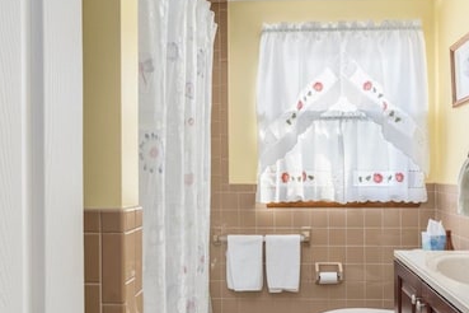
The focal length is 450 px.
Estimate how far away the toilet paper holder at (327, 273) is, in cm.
282.0
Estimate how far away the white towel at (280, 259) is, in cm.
278.5
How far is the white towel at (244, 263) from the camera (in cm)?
280.9
